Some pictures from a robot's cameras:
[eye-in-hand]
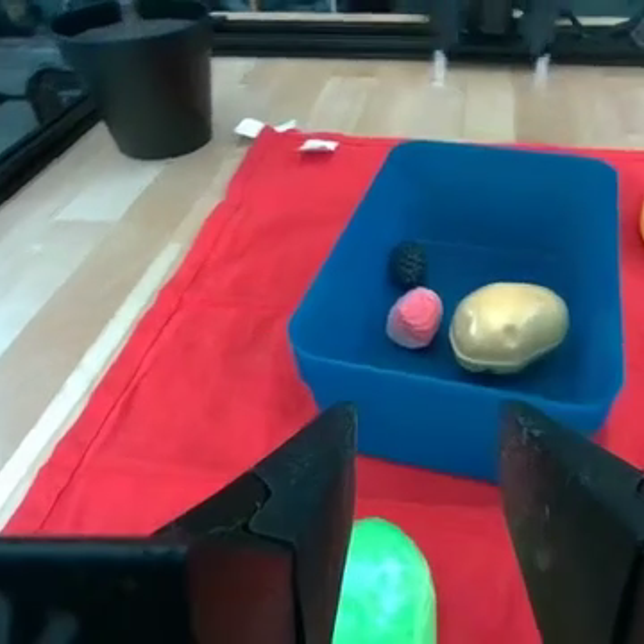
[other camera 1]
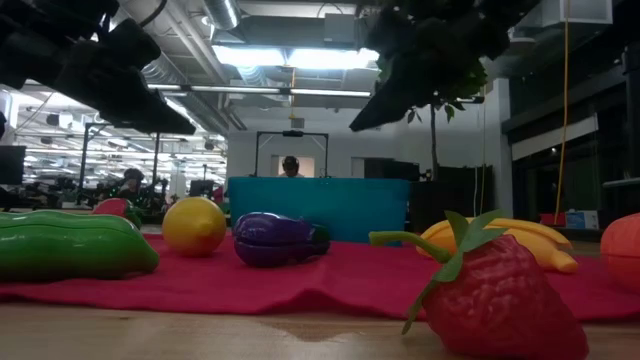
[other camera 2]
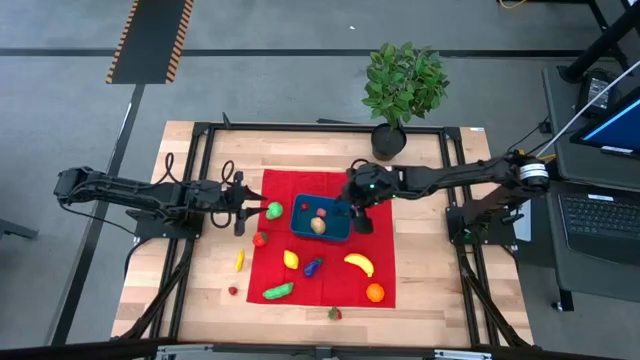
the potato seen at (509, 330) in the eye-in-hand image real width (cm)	6
